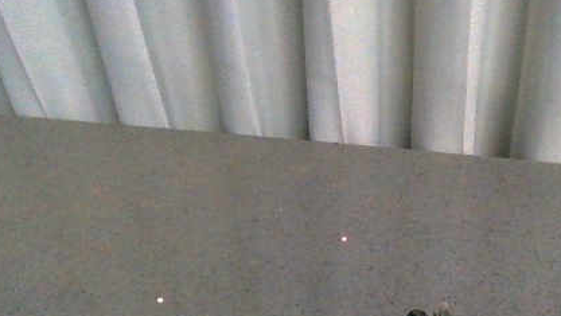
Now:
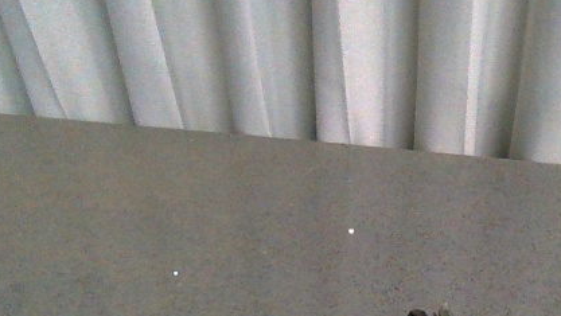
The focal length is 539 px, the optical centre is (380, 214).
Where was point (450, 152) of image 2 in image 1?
[448, 151]
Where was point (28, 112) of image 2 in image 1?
[6, 110]
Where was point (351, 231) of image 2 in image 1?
[344, 239]
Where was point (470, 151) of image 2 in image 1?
[469, 150]
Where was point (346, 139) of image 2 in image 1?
[340, 138]
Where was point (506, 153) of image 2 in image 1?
[507, 152]
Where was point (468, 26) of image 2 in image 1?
[467, 20]
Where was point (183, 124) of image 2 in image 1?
[169, 123]
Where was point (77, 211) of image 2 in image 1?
[56, 219]
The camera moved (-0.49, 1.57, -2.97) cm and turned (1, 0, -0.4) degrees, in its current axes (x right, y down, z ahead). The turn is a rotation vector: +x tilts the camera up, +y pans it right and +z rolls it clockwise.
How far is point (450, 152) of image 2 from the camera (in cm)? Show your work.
Match in image 1: (448, 151)
Lens distortion: small
Corrected for the turn = (448, 151) rotated by (-1, 0, 0.4) degrees = (448, 161)
Parallax in y = 161 - 152 = 9 px, too small to triangulate
Depth ≈ 72.1 cm
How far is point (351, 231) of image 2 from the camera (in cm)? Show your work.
Match in image 1: (344, 239)
Lens distortion: small
Corrected for the turn = (344, 239) rotated by (-1, 0, 0.4) degrees = (344, 248)
Parallax in y = 248 - 231 = 17 px
Pixels from centre = 248 - 214 = 34 px
Depth = (focal length × move down - pixels from centre × move ahead) / parallax = (539 × 1.57 - 34 × (-2.97)) / 17 = (846.23 - (-100.98)) / 17 = 947.21 / 17 = 55.7 cm
